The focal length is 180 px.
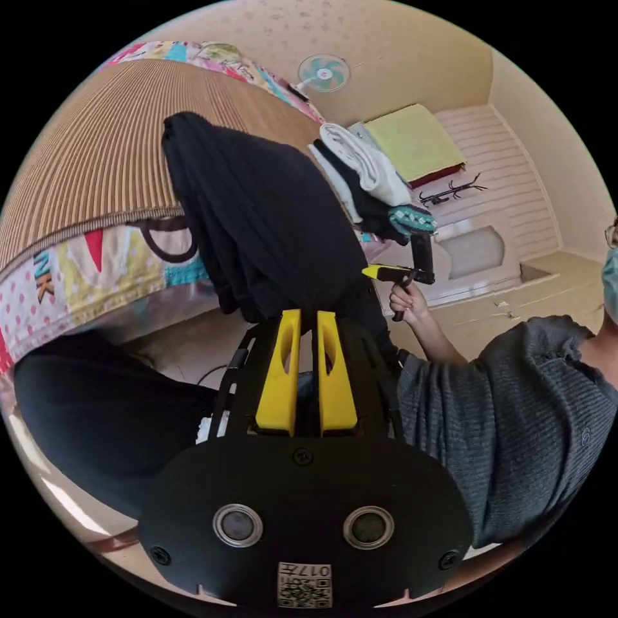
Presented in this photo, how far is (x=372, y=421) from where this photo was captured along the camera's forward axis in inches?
2.38

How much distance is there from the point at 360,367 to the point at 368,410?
23 mm

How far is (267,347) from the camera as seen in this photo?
0.302 ft

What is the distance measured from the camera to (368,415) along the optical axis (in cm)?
6.2

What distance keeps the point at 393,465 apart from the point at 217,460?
56mm

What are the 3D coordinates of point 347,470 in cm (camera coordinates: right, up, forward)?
(1.1, -4.6, 4.2)

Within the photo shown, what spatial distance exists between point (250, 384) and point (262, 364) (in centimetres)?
1.2

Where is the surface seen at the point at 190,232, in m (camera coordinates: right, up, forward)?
(-0.154, 0.104, 0.185)

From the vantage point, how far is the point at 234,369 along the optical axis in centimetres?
8.0

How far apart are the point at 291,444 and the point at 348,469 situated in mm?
19

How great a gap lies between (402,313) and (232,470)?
0.428 meters

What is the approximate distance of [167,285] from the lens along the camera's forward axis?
0.185 meters

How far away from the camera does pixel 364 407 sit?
0.215 ft

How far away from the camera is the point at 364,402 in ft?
0.222

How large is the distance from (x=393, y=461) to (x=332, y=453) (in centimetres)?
2.0

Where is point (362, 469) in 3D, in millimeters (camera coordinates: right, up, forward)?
(15, -47, 42)

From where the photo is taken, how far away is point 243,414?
61 millimetres

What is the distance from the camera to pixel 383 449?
1.84 inches
